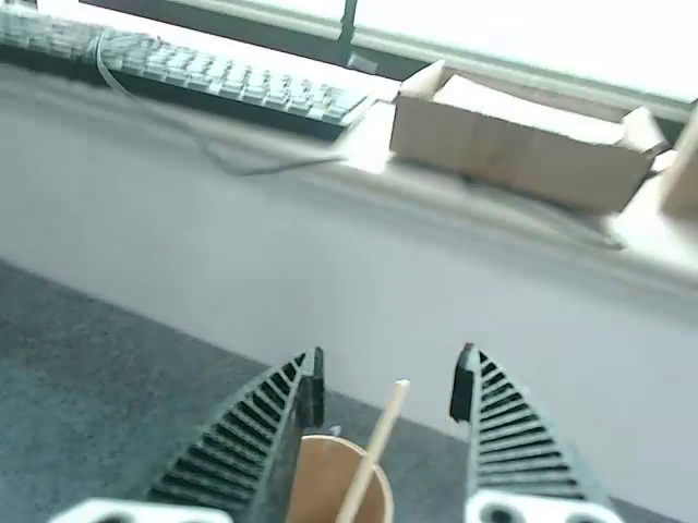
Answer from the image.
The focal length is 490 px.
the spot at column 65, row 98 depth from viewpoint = 18.1 inches
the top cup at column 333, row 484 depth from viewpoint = 11.1 inches
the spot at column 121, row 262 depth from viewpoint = 21.7 inches
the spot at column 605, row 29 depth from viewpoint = 21.6 inches
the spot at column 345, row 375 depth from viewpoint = 20.8 inches
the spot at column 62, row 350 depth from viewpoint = 21.3 inches
